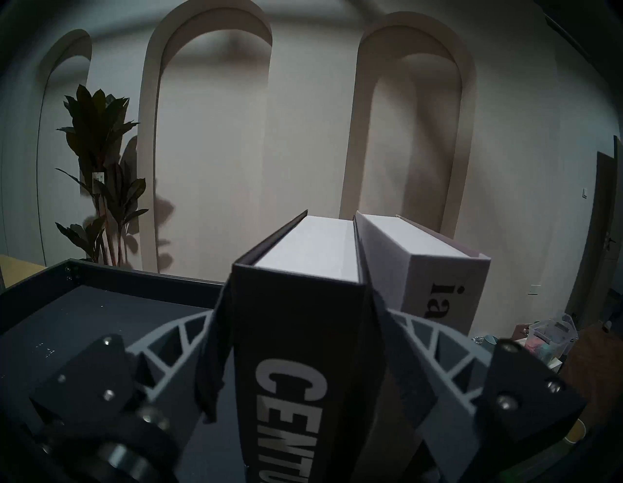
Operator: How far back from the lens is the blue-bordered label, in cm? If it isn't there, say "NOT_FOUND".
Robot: NOT_FOUND
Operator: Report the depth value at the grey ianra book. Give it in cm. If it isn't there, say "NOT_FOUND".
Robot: 11 cm
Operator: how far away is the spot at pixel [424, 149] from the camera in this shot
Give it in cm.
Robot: 154 cm
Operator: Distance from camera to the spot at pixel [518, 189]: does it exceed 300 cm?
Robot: no
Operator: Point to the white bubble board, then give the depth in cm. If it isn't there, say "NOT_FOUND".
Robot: NOT_FOUND
